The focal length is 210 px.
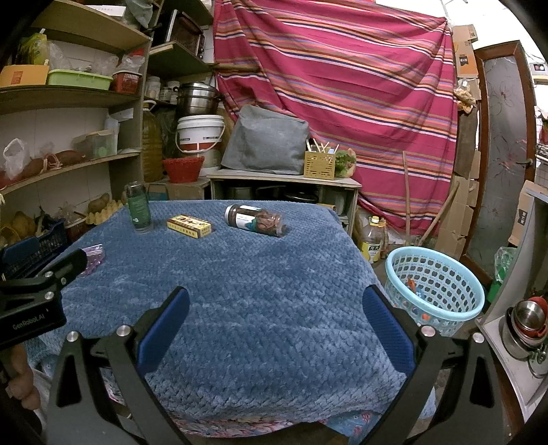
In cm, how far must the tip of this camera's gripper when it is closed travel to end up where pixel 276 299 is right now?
17.3

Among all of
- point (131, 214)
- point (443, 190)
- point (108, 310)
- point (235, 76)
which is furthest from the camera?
point (443, 190)

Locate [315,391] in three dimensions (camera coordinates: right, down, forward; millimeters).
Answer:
(41, 167, 160)

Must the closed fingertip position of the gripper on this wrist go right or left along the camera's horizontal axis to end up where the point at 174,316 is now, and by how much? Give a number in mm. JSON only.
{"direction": "left", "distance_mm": 48}

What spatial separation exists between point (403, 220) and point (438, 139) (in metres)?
0.733

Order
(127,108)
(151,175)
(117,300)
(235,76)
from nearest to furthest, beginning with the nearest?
(117,300) < (127,108) < (151,175) < (235,76)

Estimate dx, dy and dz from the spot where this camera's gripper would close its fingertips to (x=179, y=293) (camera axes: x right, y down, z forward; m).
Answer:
(-0.048, -0.002, -0.036)

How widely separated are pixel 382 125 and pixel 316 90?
0.510m

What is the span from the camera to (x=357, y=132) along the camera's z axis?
4.076ft

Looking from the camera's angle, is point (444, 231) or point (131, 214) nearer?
point (131, 214)

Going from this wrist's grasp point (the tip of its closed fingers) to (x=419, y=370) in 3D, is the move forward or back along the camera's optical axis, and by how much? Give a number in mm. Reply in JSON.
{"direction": "back", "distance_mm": 87}

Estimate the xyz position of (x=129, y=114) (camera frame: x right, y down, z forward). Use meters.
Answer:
(-0.743, -0.566, 0.781)

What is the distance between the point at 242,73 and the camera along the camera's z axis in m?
1.162

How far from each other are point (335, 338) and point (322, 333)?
0.057ft

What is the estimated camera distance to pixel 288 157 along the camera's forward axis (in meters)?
1.042

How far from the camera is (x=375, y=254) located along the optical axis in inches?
50.01

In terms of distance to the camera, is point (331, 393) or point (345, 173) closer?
point (331, 393)

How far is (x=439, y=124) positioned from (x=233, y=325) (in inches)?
72.74

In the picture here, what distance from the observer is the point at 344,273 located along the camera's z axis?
342mm

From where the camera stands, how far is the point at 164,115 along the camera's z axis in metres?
1.109

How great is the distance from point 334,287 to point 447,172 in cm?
168.6

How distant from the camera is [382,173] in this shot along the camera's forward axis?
53.12 inches

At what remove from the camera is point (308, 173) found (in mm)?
1021

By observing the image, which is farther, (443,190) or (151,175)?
(443,190)

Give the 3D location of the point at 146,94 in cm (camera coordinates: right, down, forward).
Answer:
(-74.1, -74.8, 87.3)

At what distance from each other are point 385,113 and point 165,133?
148.9 cm

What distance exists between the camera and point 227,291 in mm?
298
